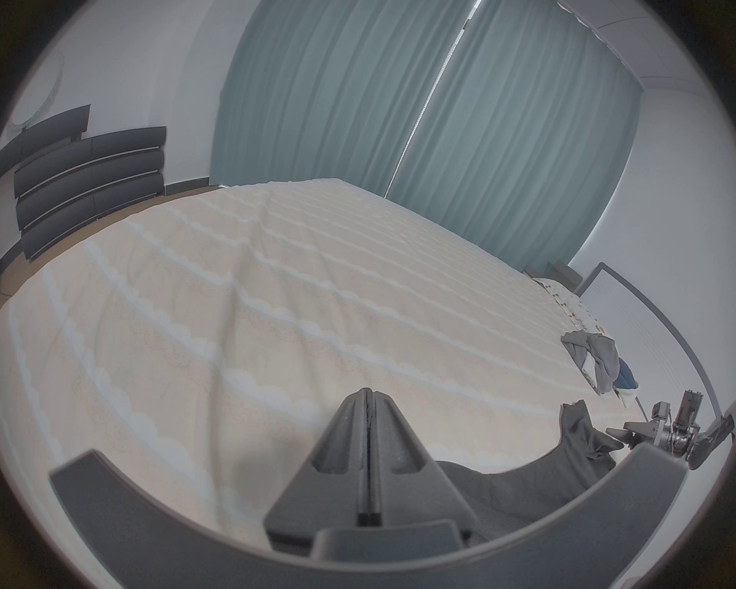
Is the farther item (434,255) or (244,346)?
(434,255)

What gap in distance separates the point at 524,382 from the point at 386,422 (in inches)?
12.61

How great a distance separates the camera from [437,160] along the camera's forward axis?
1.105 metres

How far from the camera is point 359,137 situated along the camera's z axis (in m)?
1.113

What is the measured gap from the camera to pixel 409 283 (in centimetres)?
35.1

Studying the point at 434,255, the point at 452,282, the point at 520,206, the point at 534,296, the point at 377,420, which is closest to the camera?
the point at 377,420

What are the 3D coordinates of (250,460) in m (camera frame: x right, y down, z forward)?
(-0.074, 0.106, 0.092)

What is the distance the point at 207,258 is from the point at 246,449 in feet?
0.742

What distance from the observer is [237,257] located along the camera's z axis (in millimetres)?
230

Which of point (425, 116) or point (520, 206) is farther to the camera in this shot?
point (520, 206)

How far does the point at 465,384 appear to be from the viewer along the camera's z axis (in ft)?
0.697

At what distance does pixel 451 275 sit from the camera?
470mm

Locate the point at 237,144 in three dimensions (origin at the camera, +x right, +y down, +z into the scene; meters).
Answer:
(-1.104, -1.278, 1.249)

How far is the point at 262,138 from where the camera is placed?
120.1 centimetres

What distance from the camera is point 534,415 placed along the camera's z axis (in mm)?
200

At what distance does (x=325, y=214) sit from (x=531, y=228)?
5.212ft

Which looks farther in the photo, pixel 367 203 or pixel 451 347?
pixel 367 203

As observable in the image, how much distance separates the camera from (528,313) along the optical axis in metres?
0.520

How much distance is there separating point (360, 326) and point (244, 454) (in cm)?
16.4

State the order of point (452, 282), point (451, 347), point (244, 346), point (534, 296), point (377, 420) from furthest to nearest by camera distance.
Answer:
point (534, 296) → point (452, 282) → point (451, 347) → point (244, 346) → point (377, 420)

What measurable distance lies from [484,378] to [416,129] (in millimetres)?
1426

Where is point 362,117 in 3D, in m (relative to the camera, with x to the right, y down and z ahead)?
(-0.025, -1.168, 1.038)

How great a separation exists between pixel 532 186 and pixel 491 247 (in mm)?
554
